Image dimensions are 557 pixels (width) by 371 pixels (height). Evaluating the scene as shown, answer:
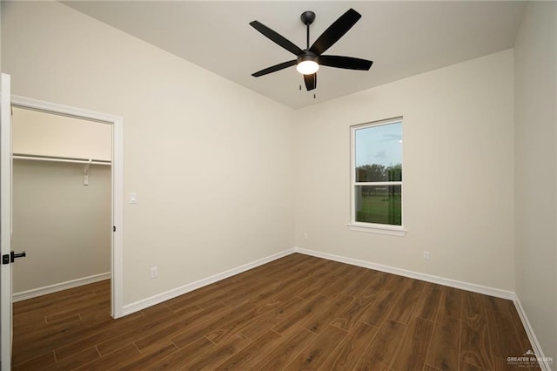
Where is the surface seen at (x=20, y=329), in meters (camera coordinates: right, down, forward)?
(-2.46, 1.37, 2.18)

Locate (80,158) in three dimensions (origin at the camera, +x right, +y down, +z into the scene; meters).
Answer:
(-2.76, -0.37, 3.18)

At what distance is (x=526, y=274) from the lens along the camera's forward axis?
2234 mm

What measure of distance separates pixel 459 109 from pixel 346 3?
2173 mm

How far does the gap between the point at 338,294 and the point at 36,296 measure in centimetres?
378

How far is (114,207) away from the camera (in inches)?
95.7

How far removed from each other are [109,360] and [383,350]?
2.21 metres

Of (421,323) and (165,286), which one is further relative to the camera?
(165,286)

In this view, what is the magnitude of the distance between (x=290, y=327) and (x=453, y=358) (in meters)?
1.35

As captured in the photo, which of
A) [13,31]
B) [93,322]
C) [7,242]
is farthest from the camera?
[93,322]

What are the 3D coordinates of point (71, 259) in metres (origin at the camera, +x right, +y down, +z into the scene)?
(-2.86, 1.02, 3.16)

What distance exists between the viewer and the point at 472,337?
2.06m

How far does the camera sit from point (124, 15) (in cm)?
226

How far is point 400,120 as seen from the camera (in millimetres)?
3646

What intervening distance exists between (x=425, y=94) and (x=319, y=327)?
3.43m

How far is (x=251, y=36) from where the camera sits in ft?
8.42

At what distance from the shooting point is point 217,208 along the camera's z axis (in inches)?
135

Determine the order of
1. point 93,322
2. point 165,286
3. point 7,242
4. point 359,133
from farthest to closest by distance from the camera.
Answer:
point 359,133
point 165,286
point 93,322
point 7,242

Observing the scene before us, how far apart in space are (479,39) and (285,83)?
2.44 m

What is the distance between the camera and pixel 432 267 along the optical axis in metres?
3.27

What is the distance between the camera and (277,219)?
4488 millimetres

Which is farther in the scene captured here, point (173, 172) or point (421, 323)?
point (173, 172)

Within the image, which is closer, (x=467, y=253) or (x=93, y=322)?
(x=93, y=322)
